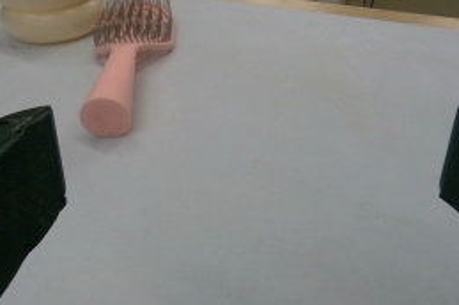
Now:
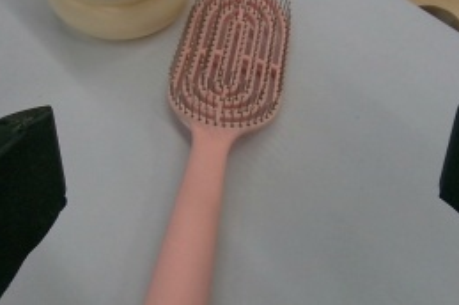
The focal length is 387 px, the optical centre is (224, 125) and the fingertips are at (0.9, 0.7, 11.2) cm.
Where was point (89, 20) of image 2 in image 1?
[35, 28]
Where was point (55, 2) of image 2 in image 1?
[10, 23]
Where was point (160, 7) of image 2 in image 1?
[81, 14]
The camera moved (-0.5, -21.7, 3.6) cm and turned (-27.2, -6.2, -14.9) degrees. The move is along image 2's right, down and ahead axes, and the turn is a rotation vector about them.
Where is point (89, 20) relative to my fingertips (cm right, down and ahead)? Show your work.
Same point in image 1: (35, 28)
Lens distortion: small
Without the rotation = (35, 28) rotated by (27.2, 6.2, 14.9) degrees = (101, -260)
Parallax in y = -260 - 20 = -280 px
Pixels from centre = -260 - 125 = -385 px
Depth = (focal length × move down - pixels from centre × move ahead) / parallax = (387 × (-21.7) - (-385) × 3.6) / (-280) = (-8397.9 - (-1386)) / (-280) = -7011.9 / (-280) = 25.0 cm
Right of the camera = (x - centre x) × depth / focal length = (89 - 224) × 25.0 / 387 = -8.7 cm
Down from the camera = (y - centre y) × depth / focal length = (20 - 125) × 25.0 / 387 = -6.8 cm
From the fingertips = (right, down, depth) - fingertips = (-8.7, -6.8, 25.0) - (0.9, 0.7, 11.2) = (-9.6, -7.5, 13.8) cm
Would closing now pinch that exact spot? no
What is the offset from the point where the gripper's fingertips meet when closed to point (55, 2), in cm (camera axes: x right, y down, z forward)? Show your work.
Same point in image 1: (10, 23)
Lens distortion: small
Without the rotation = (10, 23) rotated by (27.2, 6.2, 14.9) degrees = (71, -276)
Parallax in y = -276 - 2 = -278 px
Pixels from centre = -276 - 125 = -401 px
Depth = (focal length × move down - pixels from centre × move ahead) / parallax = (387 × (-21.7) - (-401) × 3.6) / (-278) = (-8397.9 - (-1443.6)) / (-278) = -6954.3 / (-278) = 25.0 cm
Right of the camera = (x - centre x) × depth / focal length = (55 - 224) × 25.0 / 387 = -10.9 cm
Down from the camera = (y - centre y) × depth / focal length = (2 - 125) × 25.0 / 387 = -7.9 cm
From the fingertips = (right, down, depth) - fingertips = (-10.9, -7.9, 25.0) - (0.9, 0.7, 11.2) = (-11.8, -8.6, 13.8) cm
Would closing now pinch that exact spot? no
